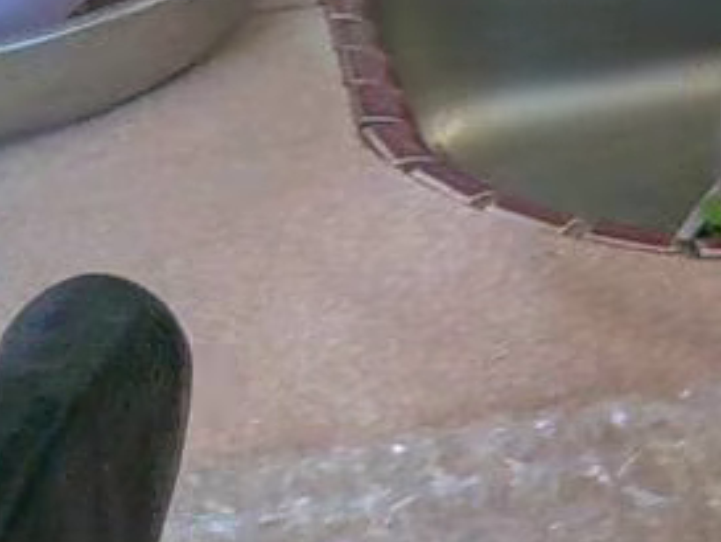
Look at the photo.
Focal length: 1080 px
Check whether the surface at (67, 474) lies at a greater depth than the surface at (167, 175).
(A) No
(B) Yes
(A)
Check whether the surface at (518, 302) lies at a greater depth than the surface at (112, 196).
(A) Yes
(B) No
(B)
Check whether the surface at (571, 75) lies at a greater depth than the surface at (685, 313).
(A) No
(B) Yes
(B)
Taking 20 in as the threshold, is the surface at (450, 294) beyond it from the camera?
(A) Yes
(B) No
(B)
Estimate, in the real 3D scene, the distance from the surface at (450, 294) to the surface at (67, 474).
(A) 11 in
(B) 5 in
(B)
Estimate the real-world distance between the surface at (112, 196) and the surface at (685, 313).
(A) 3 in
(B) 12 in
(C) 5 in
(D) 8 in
(C)
